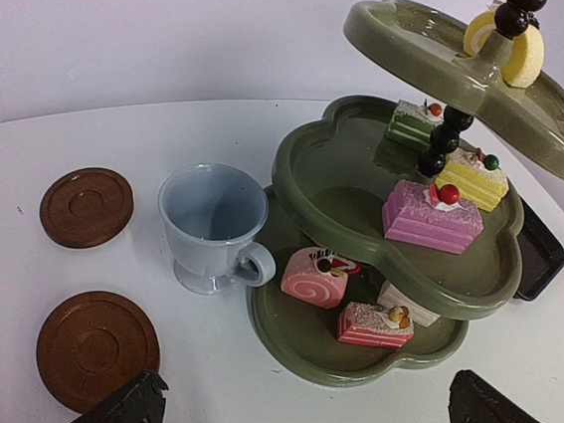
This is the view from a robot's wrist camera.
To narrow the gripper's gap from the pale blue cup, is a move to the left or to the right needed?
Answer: left
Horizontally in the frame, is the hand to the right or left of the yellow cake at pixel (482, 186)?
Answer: left
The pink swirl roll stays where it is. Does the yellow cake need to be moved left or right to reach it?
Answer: left
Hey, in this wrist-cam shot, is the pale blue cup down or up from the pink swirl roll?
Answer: up
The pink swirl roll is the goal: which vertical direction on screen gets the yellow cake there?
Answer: down
